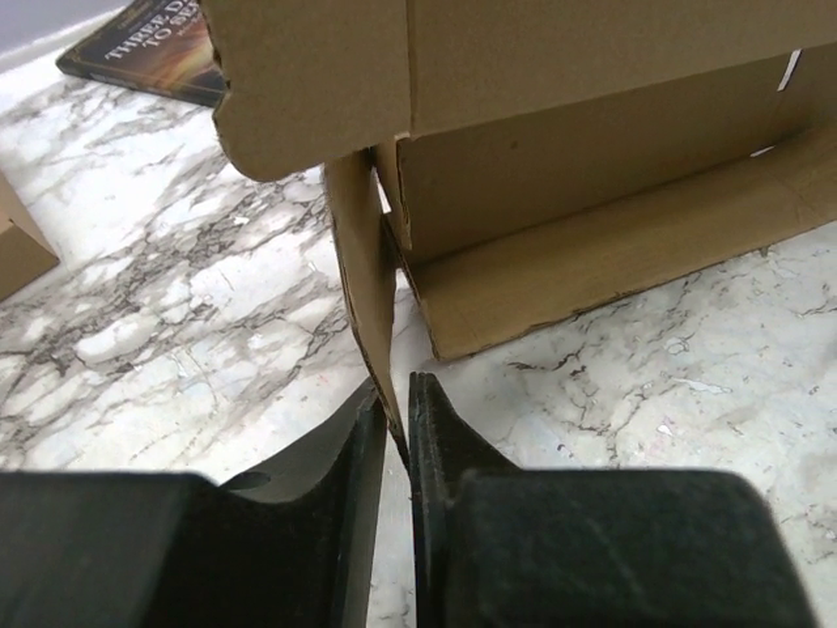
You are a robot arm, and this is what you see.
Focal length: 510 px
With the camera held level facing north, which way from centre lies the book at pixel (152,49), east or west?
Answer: West.
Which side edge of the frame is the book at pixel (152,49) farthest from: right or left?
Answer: Right.
